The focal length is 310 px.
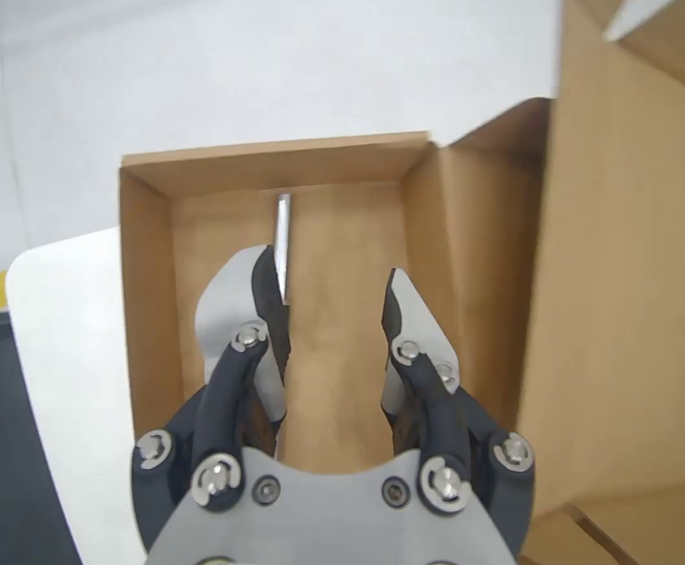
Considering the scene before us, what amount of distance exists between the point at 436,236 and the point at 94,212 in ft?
3.15

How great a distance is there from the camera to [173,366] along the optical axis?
0.23 meters

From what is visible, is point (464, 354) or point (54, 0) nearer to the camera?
point (464, 354)

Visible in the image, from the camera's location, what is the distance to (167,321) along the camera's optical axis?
0.741 ft

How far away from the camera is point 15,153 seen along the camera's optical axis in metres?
0.76

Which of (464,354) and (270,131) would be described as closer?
(464,354)

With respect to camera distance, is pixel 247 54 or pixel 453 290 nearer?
pixel 453 290

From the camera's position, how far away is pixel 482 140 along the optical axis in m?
0.22

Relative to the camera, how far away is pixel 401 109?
832 millimetres

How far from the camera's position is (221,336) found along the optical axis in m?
0.09

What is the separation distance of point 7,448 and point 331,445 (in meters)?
0.55

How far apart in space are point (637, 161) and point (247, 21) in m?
1.00

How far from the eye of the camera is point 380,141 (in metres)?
0.20

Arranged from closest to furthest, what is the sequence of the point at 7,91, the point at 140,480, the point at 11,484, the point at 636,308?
the point at 140,480, the point at 636,308, the point at 11,484, the point at 7,91

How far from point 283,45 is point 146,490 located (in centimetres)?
103.6

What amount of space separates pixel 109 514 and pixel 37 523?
35.9 cm

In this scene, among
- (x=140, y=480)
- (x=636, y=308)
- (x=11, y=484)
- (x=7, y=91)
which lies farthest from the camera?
(x=7, y=91)

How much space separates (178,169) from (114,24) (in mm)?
1049

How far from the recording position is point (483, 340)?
0.715 feet

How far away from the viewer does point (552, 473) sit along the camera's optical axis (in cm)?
19.1

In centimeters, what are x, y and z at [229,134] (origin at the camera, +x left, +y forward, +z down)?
(31.0, 81.4, -40.8)

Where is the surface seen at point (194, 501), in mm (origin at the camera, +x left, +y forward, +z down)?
(29, 58, 44)

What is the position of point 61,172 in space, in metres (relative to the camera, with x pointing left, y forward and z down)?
(0.798, 0.777, -0.314)
